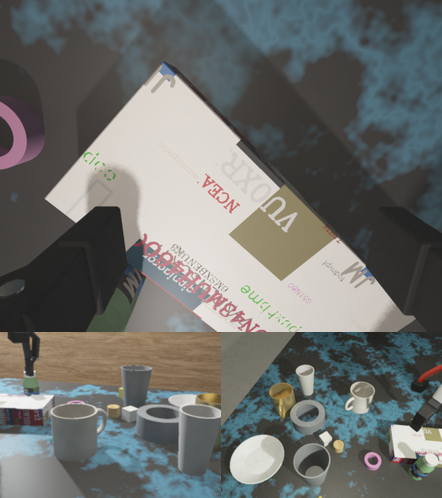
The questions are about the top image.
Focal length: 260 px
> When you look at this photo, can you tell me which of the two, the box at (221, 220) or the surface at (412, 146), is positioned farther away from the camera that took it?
surface at (412, 146)
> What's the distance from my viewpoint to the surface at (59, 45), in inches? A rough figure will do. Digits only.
7
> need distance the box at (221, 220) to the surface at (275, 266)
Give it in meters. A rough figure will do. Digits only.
0.05
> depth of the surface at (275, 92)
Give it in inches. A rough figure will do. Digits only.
7
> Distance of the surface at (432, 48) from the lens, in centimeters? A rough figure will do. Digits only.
18
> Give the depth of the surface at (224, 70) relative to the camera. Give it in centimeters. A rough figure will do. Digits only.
18
